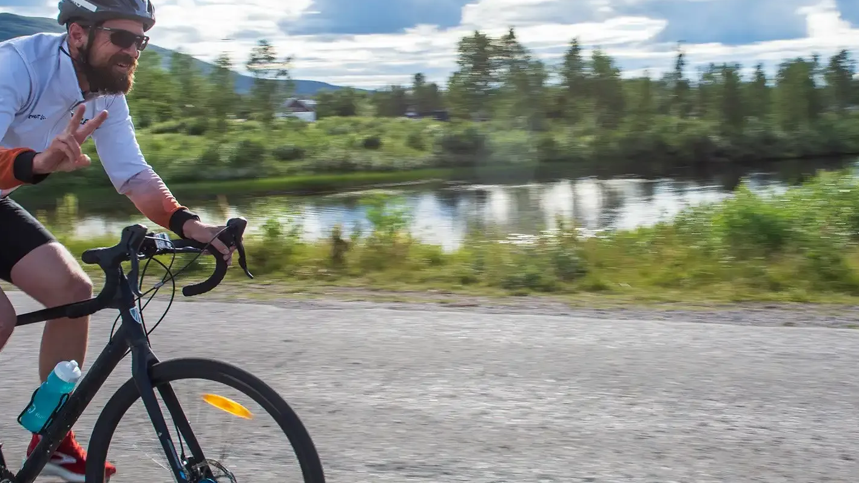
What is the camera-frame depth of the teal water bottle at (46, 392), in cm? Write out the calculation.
Opposite edges: (76, 361), (23, 428)
Actual span parallel to the image plane ≈ 25.2 cm
Span in pixels = sqrt((76 - 23)^2 + (428 - 361)^2) = 85 px
Focal length ≈ 1050 px
Distance = focal length * actual span / span in pixels = 1050 * 25.2 / 85 = 311.3 cm
